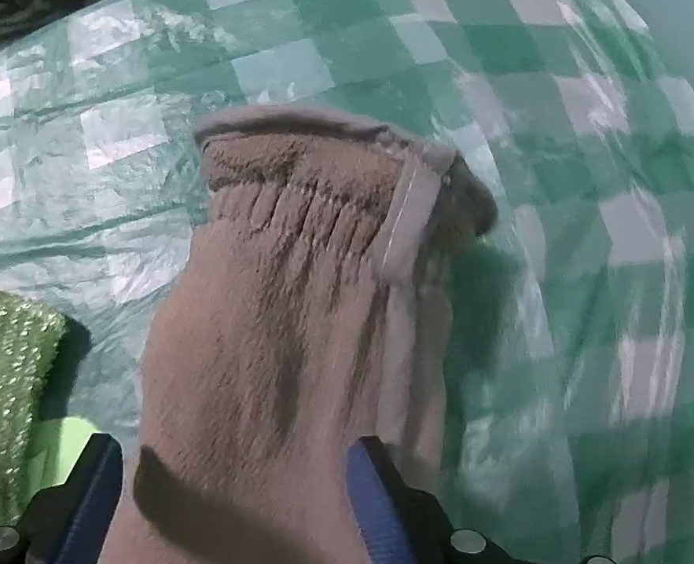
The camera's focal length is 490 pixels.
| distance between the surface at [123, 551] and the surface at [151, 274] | 3.9 inches |
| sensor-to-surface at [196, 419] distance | 4.6 inches |
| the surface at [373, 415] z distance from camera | 5.1 inches |
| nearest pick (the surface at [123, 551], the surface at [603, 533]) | the surface at [123, 551] |
